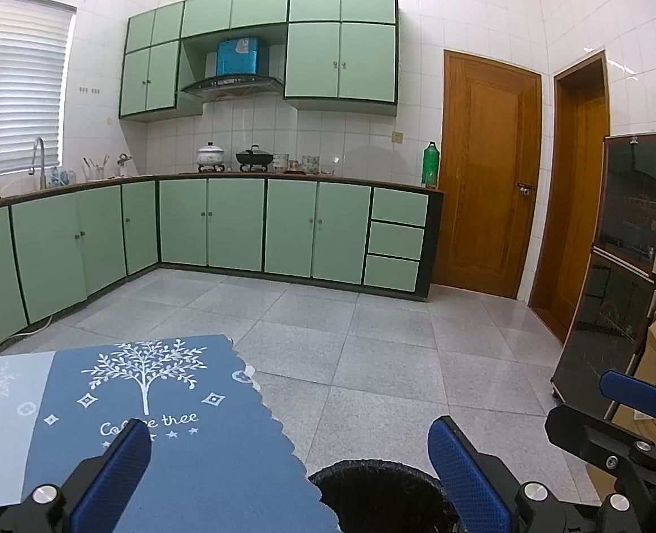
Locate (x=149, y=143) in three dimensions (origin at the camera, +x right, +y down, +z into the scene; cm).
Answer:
(-168.7, -127.5, 291.9)

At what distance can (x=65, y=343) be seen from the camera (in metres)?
1.362

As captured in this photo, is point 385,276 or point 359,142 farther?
point 359,142

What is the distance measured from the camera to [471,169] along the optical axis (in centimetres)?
256.9

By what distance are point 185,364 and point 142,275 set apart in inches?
90.30

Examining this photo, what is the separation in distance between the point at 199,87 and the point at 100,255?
148.0cm

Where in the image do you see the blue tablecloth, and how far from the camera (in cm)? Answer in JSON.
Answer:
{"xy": [205, 529], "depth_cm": 23.3}

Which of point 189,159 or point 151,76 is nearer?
point 151,76

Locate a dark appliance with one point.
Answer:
(628,276)

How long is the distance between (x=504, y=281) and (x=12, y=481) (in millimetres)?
3149

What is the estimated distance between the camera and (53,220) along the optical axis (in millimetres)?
1491

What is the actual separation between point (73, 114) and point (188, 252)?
60.63 inches

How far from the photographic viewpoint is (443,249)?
9.029 ft

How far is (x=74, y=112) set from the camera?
1.953 meters

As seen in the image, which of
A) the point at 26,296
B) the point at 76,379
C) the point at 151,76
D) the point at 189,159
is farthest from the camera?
the point at 189,159

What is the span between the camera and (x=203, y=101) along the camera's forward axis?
272.6 cm

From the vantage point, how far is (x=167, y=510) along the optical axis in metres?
0.243

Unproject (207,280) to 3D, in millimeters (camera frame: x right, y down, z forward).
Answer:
(-870, 89, 2401)

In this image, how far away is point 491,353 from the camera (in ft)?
5.616
